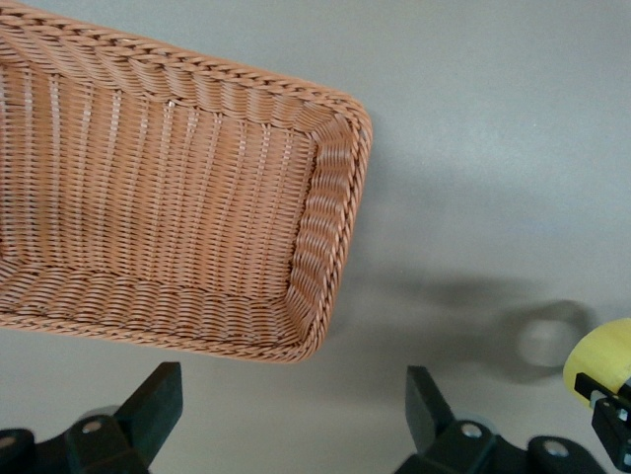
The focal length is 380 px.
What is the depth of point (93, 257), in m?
0.366
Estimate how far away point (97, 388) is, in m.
0.409
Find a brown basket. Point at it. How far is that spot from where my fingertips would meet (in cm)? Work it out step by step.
Where the fingertips would meet: pixel (294, 386), depth ≈ 16.4 cm
Brown basket: pixel (180, 187), depth ≈ 35.8 cm
Forward = object depth − fingertip depth = 35.8 − 16.4 = 19.4 cm
Right of the fingertips ≈ -11.9 cm
Down from the fingertips ≈ -11.3 cm
Total distance = √(forward² + right² + down²) = √(19.4² + (-11.9)² + (-11.3)²) = 25.4 cm
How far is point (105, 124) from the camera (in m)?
0.334
